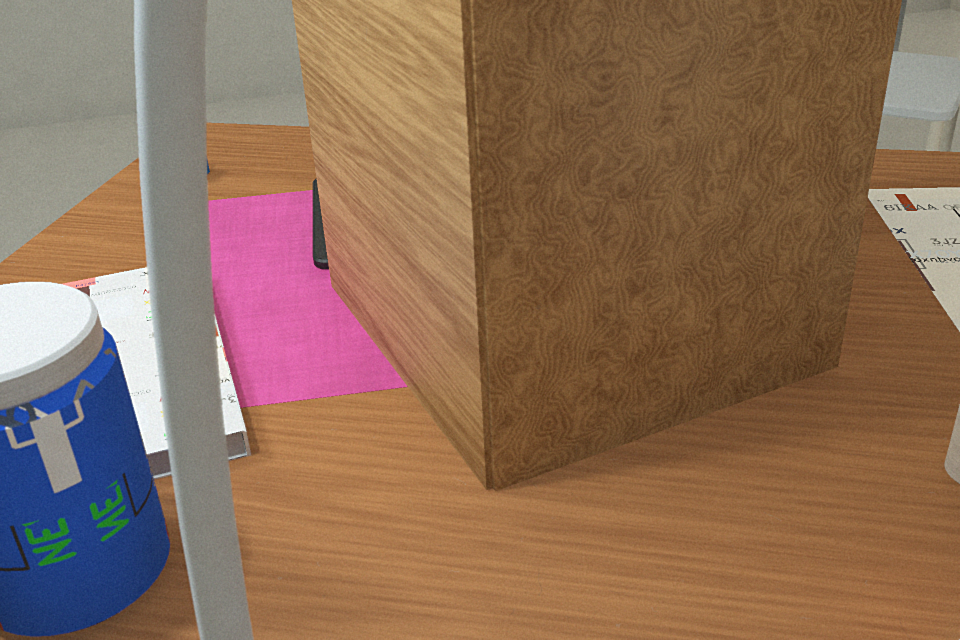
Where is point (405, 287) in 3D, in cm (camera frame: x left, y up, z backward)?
(3.9, 1.7, -52.4)

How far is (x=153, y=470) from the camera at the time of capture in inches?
20.06

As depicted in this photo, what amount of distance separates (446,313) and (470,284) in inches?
1.69

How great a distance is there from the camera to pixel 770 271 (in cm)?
50.7

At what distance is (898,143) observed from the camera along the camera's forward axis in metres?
3.262

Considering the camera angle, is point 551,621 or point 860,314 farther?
point 860,314

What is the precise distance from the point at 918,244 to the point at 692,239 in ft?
0.978

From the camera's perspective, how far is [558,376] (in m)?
0.474

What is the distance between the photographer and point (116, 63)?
12.278 ft

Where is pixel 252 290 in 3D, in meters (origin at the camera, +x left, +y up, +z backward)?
(0.154, 0.020, -0.676)

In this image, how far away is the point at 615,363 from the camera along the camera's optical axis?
48.8 cm

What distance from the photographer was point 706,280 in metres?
0.489

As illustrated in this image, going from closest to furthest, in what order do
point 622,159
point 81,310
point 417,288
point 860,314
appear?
1. point 81,310
2. point 622,159
3. point 417,288
4. point 860,314

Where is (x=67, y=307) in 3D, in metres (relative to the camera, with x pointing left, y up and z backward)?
(0.165, 0.005, -0.399)

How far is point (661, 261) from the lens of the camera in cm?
47.0

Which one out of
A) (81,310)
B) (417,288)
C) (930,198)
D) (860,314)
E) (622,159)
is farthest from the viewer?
(930,198)

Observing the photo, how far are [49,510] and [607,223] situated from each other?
0.852 feet

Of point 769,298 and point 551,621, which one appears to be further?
point 769,298

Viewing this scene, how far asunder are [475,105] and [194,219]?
0.648 feet

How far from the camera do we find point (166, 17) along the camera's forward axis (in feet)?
0.631

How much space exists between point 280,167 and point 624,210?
485mm

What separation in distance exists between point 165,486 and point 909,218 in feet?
1.786

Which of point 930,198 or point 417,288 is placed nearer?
point 417,288
